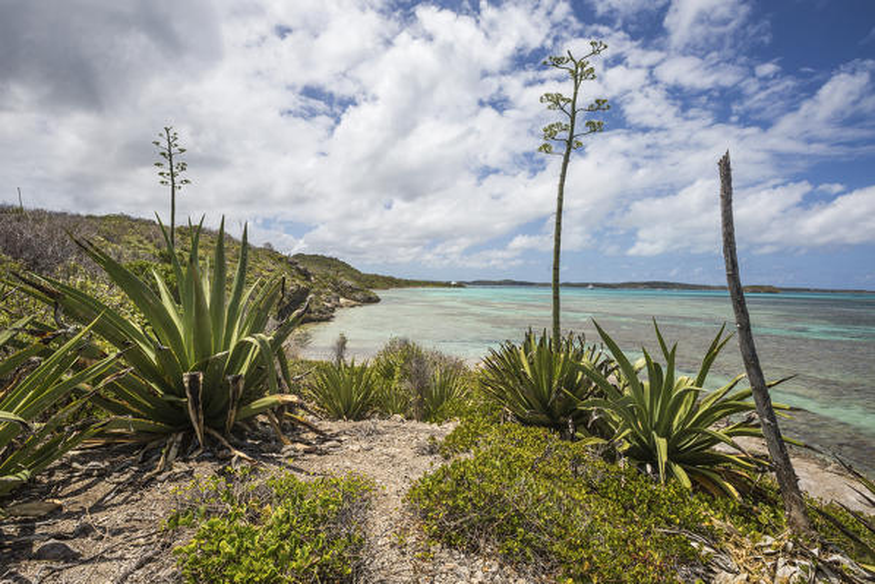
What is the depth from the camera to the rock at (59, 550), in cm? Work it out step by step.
Edges: (33, 552), (80, 555)
True size across the line of sight: about 24.3 cm
Size in the image = sqrt((80 - 33)^2 + (555 - 552)^2) = 47 px
Focal length: about 370 px
Depth = focal length * true size / size in the image = 370 * 24.3 / 47 = 191.3 cm
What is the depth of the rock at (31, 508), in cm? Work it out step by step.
Edges: (0, 511), (62, 507)
True size across the line of sight: about 35.7 cm
Size in the image = sqrt((62 - 0)^2 + (511 - 507)^2) = 62 px
Depth = focal length * true size / size in the image = 370 * 35.7 / 62 = 213.0 cm
